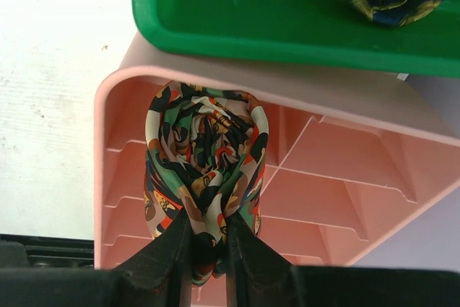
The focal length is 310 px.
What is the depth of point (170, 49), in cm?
15.4
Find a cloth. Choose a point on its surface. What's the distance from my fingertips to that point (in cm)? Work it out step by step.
Where the fingertips would meet: pixel (209, 211), depth ≈ 14.9 cm
Cloth: pixel (206, 123), depth ≈ 14.9 cm
Ahead = object depth - fingertip depth = 14.9 - 14.9 = 0.0 cm
Right of the fingertips ≈ -0.1 cm
Down from the fingertips ≈ -4.2 cm
Total distance = √(ahead² + right² + down²) = √(0.0² + (-0.1)² + (-4.2)²) = 4.2 cm
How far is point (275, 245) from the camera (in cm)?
33.3
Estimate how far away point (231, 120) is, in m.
0.149
